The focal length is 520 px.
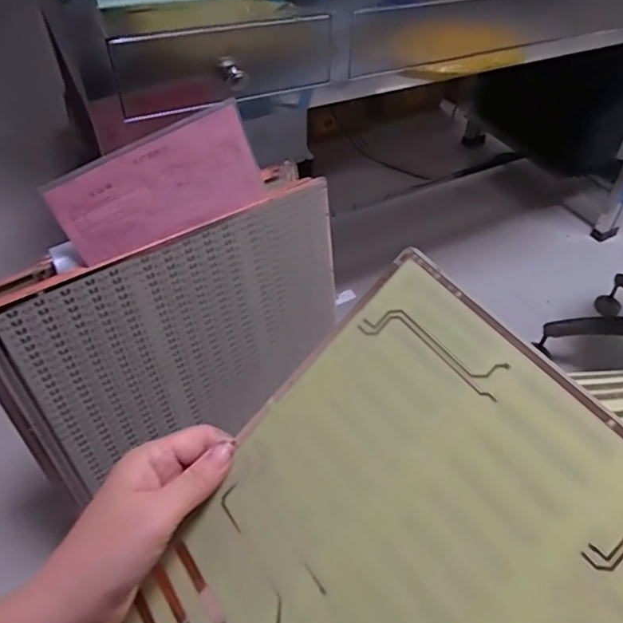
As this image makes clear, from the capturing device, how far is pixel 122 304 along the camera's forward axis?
61.4 cm

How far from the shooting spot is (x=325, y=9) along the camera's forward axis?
0.58 metres

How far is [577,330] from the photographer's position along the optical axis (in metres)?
1.02

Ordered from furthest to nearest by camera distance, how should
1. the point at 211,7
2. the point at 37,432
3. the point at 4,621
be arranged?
the point at 37,432
the point at 211,7
the point at 4,621

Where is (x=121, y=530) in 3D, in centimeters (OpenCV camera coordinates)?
(-9.6, 11.0, 30.2)

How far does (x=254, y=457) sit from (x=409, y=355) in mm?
114

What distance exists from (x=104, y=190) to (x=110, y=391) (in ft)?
0.81

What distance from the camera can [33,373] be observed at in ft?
1.99

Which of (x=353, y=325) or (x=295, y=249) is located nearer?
(x=353, y=325)

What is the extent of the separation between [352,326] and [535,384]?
0.11m

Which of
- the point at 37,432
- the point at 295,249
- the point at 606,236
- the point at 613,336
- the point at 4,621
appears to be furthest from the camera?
the point at 606,236

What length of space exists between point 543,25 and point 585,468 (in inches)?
30.93

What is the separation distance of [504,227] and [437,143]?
0.45 meters

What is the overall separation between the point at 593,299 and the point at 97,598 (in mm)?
1236

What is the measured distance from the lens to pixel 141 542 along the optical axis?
11.91 inches

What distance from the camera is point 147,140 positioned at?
539 mm

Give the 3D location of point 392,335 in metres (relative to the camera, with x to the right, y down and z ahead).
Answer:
(0.050, 0.013, 0.314)

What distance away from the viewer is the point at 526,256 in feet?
4.37

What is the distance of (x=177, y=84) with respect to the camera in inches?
23.56

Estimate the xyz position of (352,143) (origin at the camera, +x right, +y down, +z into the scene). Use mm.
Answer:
(141, -564, 1660)

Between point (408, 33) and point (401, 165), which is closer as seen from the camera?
point (408, 33)

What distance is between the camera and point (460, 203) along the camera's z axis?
1.43 meters

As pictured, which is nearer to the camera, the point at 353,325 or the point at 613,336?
the point at 353,325
